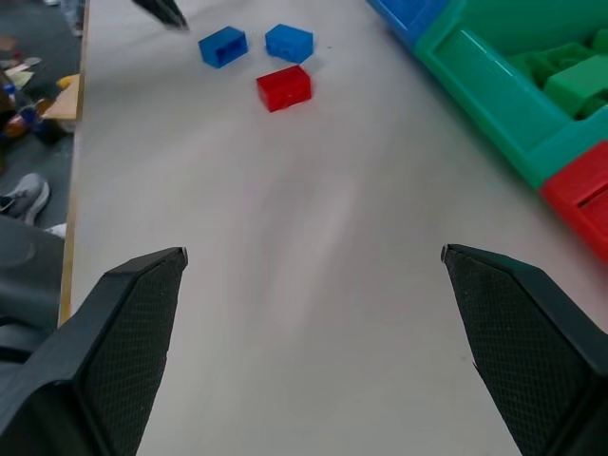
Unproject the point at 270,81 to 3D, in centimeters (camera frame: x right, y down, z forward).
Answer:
(-1.9, -9.5, 24.5)

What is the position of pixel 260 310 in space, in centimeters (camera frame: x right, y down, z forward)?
(-1.7, 3.7, 16.6)

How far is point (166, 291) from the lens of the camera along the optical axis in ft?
0.28

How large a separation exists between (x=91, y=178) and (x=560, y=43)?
308 millimetres

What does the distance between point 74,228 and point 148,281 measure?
155 mm

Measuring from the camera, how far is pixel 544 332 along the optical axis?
63 millimetres

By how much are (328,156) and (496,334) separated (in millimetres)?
158

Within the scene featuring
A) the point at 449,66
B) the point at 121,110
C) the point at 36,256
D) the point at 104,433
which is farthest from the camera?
the point at 36,256

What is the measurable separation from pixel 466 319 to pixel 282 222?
11.7 centimetres

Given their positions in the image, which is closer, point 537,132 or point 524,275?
point 524,275

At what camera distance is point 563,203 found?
15.4 centimetres

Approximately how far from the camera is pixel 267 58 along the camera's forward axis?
0.29 metres

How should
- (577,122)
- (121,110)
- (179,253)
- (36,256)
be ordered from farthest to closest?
1. (36,256)
2. (121,110)
3. (577,122)
4. (179,253)

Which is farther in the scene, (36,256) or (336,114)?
(36,256)

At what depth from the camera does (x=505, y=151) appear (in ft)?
0.59

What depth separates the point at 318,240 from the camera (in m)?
0.19

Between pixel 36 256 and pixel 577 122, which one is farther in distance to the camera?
pixel 36 256

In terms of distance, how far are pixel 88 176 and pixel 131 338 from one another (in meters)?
0.19

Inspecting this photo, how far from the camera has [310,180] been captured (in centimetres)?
21.0

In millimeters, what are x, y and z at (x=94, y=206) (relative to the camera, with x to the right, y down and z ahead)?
(-115, -12, 210)

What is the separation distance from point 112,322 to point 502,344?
2.90 inches

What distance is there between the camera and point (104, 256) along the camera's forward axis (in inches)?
7.45

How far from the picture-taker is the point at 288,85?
0.24 m
